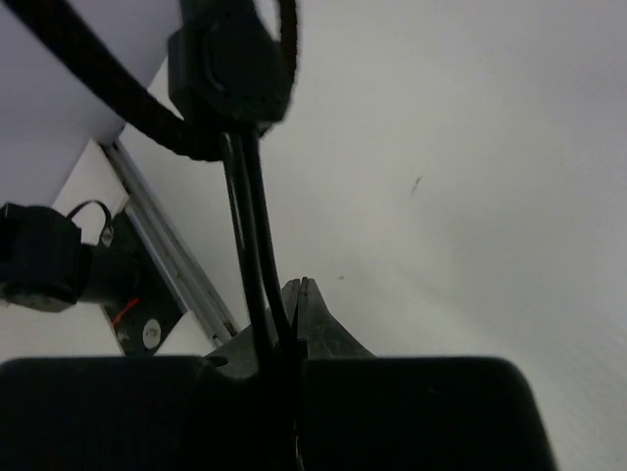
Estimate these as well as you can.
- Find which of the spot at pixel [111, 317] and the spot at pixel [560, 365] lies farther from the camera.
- The spot at pixel [111, 317].
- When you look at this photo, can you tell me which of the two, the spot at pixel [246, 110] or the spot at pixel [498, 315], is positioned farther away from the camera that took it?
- The spot at pixel [498, 315].
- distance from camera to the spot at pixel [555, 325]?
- 206 mm.
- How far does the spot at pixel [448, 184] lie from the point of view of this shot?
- 258 mm.
